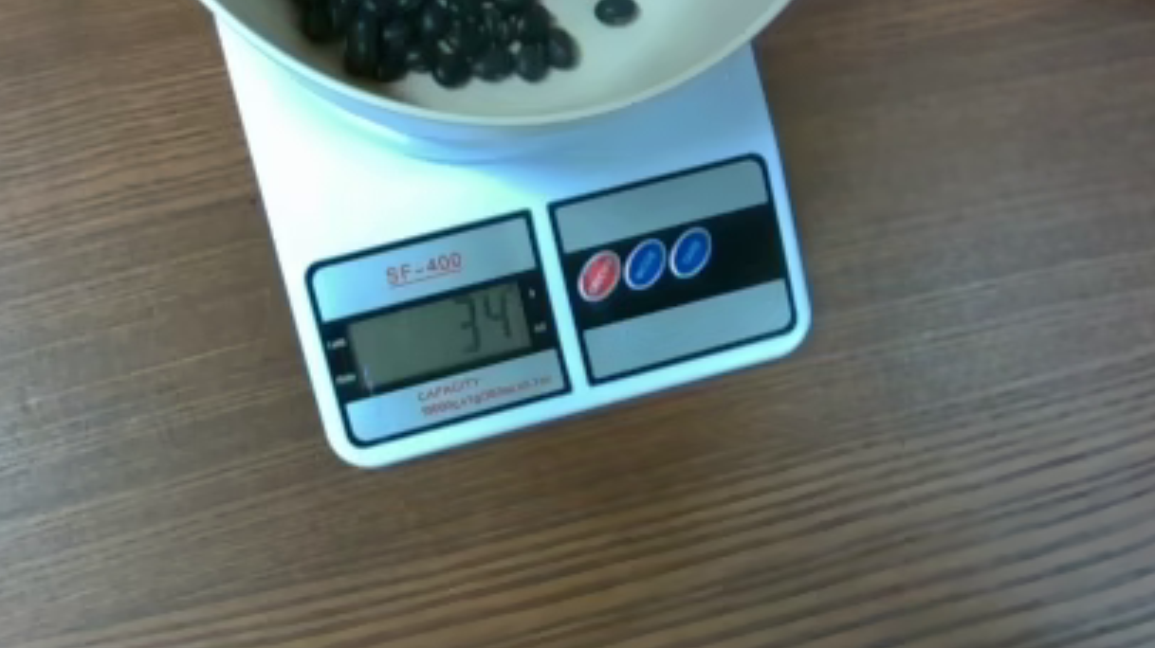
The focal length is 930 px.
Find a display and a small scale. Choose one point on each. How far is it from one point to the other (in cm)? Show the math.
Display: pixel (459, 331), depth ≈ 27.1 cm
Small scale: pixel (547, 282), depth ≈ 27.2 cm
Offset in the image plane ≈ 3.0 cm
Depth offset = 27.2 − 27.1 = 0.1 cm
Straight-line distance = √(offset in the image plane² + depth offset²) = √(3.0² + 0.1²) = 3.0 cm
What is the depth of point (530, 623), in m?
0.291
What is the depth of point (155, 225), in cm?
28.2
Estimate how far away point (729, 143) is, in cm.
27.5
